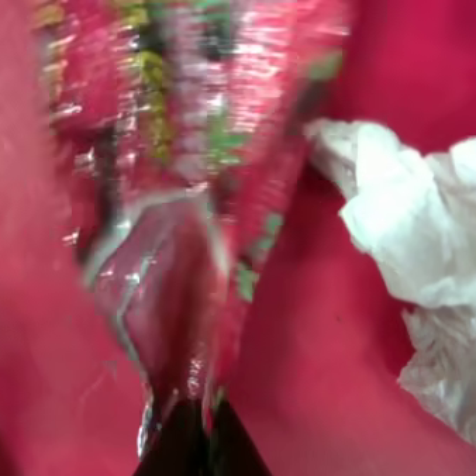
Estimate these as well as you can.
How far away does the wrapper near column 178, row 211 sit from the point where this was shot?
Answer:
around 3.4 inches
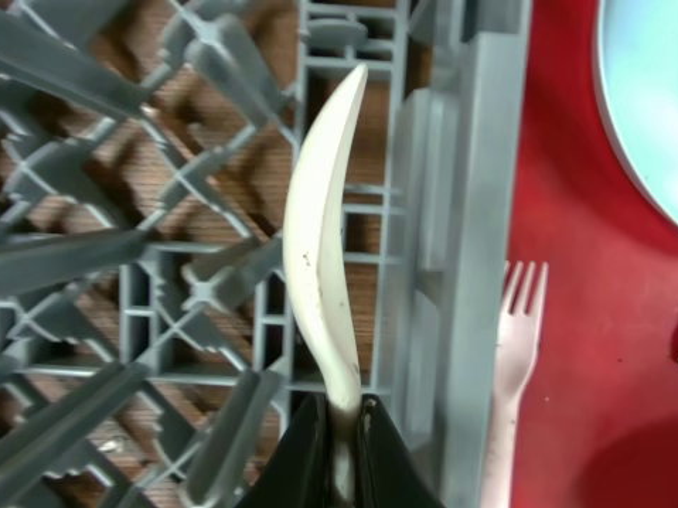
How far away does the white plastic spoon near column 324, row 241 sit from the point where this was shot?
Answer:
around 3.7 inches
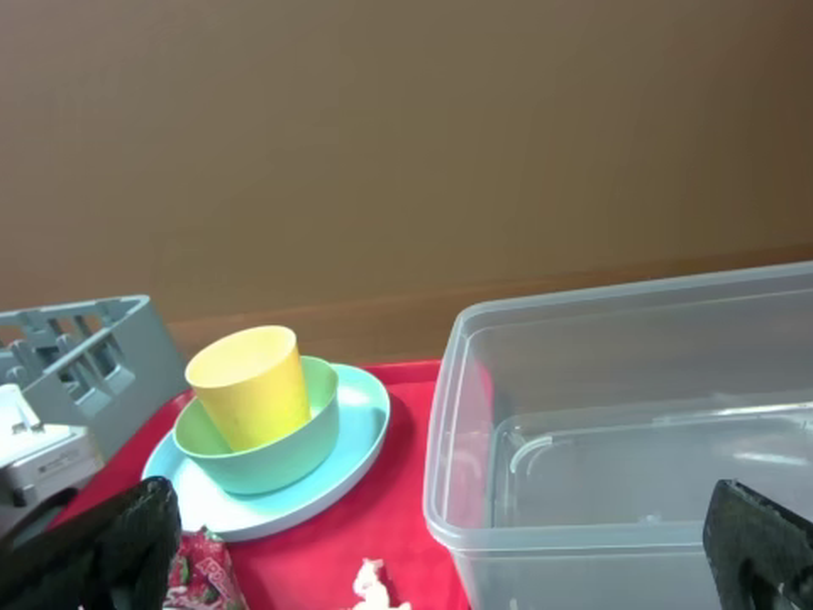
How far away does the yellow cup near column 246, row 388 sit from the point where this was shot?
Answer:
around 13.5 inches
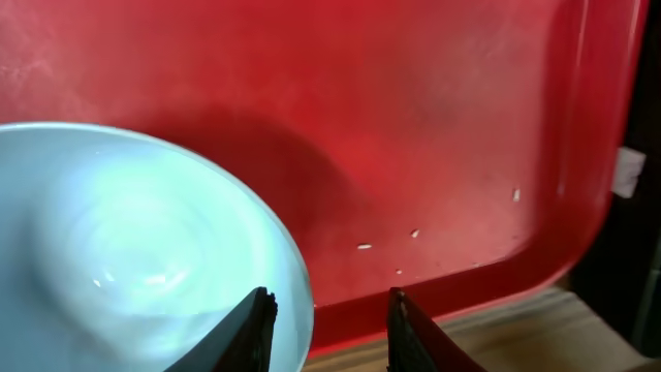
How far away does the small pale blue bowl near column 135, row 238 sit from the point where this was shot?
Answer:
around 5.1 inches
